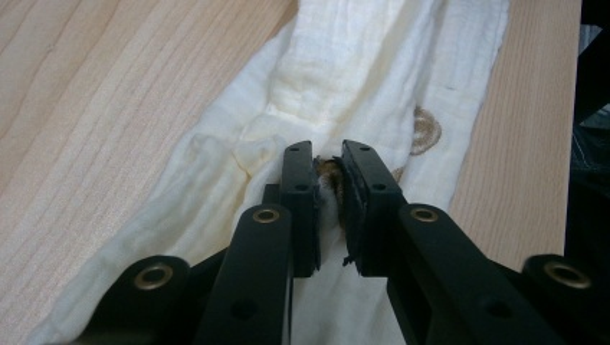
(1) From the camera's point of view, is the spot at pixel <370, 97> more than 11 inches away? Return a boolean.
Solution: false
(2) In this image, which is closer: the spot at pixel <568, 43> or the spot at pixel <222, 183>?
Solution: the spot at pixel <222, 183>
(3) I need to know which of the spot at pixel <501, 214> and the spot at pixel <570, 230> is farther from the camera.
Solution: the spot at pixel <570, 230>
(4) How far off is the spot at pixel <399, 23> from whoever took this picture?
Solution: 5.6 inches
(5) Is the spot at pixel <393, 181> in excess of 1 inch from the lens? Return a boolean.
Solution: true
(6) distance from the spot at pixel <501, 214> to the spot at pixel <370, 97>?
Solution: 3.1 inches
